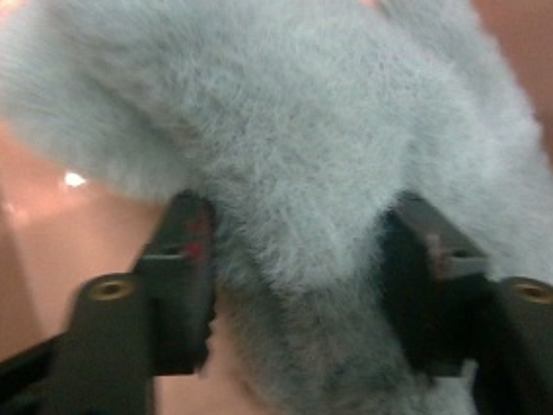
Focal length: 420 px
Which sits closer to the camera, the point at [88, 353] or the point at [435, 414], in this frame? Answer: The point at [88, 353]
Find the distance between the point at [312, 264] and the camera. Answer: ~9.0 centimetres
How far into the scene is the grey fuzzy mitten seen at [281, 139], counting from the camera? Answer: ~8.8 centimetres
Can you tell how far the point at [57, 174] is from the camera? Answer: ~13.9 centimetres
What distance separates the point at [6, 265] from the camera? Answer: ~12.6 centimetres
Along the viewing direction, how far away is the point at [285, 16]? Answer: ~9.0 centimetres
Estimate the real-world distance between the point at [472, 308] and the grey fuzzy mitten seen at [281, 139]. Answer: ~4.8 centimetres
